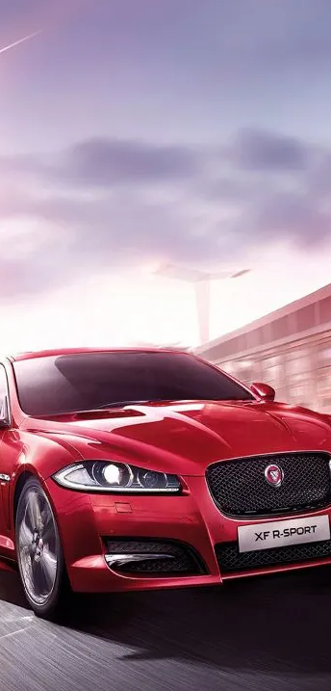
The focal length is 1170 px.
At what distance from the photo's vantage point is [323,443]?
234 inches

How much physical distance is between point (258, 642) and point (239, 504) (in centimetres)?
79

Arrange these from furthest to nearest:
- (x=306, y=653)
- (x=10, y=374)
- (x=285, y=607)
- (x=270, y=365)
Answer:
(x=270, y=365), (x=10, y=374), (x=285, y=607), (x=306, y=653)

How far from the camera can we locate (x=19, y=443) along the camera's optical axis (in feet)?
21.3

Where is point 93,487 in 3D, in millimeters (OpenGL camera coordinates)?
(-345, -681, -5618)

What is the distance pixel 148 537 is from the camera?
5498 millimetres

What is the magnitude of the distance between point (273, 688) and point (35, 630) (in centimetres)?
172

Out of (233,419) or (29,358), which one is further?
(29,358)

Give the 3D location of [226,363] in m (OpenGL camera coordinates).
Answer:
(1.36, -0.41, -26.05)

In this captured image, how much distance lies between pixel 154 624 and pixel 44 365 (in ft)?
8.16

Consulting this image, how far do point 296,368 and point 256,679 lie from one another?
51.5 feet

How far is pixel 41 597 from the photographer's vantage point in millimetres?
5962

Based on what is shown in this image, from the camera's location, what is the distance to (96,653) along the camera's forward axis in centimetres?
502

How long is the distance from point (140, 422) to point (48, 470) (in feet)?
1.85

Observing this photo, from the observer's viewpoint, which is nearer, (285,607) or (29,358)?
(285,607)

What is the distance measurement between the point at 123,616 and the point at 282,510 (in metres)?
0.95

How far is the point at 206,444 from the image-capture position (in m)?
5.73

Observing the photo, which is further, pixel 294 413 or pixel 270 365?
pixel 270 365

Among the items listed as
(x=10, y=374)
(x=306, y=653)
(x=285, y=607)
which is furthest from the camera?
(x=10, y=374)

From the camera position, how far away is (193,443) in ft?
18.8

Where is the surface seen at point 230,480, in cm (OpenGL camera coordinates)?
(31, -65, -562)

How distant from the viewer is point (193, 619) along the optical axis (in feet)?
18.2

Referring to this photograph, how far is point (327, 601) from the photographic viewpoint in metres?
5.77
